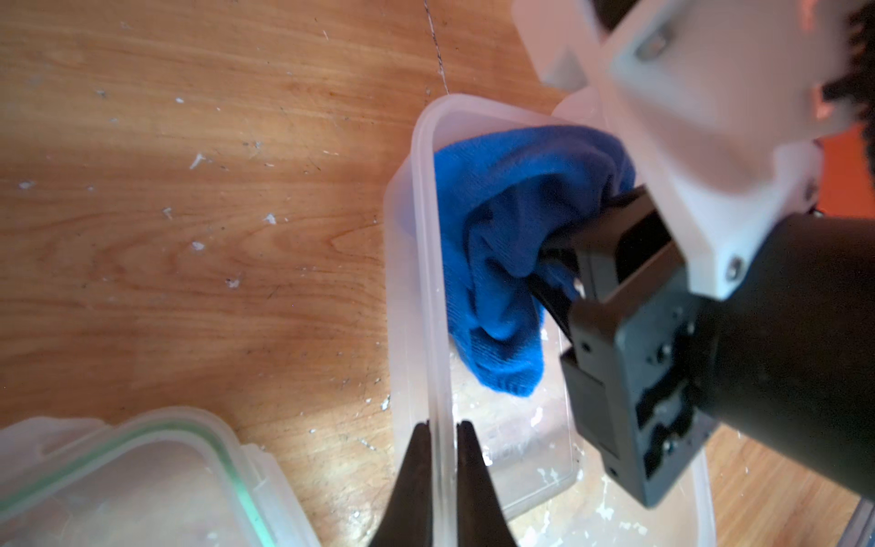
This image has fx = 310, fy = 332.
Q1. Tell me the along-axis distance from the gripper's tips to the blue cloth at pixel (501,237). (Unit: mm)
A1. ~58 mm

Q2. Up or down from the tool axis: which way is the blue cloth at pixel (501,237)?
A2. up

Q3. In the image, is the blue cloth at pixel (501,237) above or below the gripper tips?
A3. above

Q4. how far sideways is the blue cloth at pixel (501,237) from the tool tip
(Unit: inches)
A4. 1.0 in right

